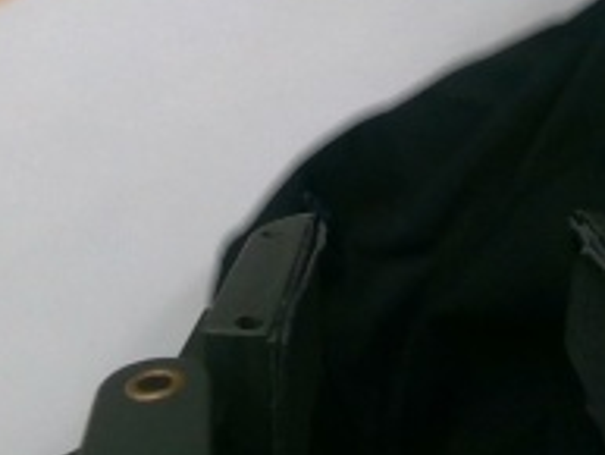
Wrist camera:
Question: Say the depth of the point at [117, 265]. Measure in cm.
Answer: 23.4 centimetres

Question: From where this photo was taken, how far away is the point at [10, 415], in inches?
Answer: 8.1 inches

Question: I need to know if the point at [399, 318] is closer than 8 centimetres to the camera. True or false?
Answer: false

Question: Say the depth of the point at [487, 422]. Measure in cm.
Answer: 16.8 centimetres

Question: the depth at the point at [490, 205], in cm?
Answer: 19.3 centimetres

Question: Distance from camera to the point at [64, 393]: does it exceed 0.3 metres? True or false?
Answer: false

